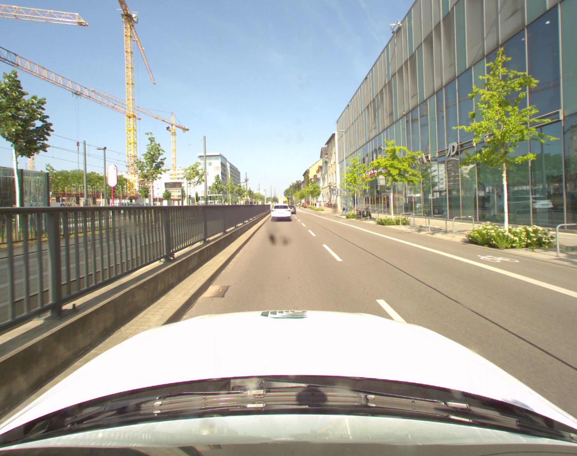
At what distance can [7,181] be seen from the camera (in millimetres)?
10179

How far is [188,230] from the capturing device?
246 inches

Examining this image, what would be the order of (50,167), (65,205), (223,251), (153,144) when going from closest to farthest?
(65,205)
(223,251)
(153,144)
(50,167)

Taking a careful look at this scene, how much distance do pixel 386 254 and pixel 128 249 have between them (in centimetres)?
668

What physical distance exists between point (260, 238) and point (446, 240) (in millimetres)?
7745

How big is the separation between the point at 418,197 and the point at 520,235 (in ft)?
51.4

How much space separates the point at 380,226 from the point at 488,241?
865cm

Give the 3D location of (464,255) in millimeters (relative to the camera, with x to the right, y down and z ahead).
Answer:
(4875, 744, 8091)

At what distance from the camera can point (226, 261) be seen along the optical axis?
23.4ft

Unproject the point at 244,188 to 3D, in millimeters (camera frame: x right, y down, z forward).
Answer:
(-10975, -9672, 68558)

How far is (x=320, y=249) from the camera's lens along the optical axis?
9.35 metres

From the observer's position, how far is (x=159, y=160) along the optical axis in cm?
1966

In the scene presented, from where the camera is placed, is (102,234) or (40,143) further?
(40,143)

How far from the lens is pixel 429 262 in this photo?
7183 millimetres

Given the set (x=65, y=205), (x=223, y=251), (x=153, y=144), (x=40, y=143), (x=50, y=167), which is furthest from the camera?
(x=50, y=167)

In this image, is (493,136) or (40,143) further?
(40,143)

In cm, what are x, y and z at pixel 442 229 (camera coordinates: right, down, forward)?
(802, 7, 1502)

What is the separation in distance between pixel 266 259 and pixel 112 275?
4.82 m

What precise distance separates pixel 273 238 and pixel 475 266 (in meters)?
7.66

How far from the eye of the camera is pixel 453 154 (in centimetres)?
1815

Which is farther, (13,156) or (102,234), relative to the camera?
(13,156)

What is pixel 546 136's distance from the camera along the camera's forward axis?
28.0 feet

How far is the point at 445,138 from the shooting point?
19059 mm
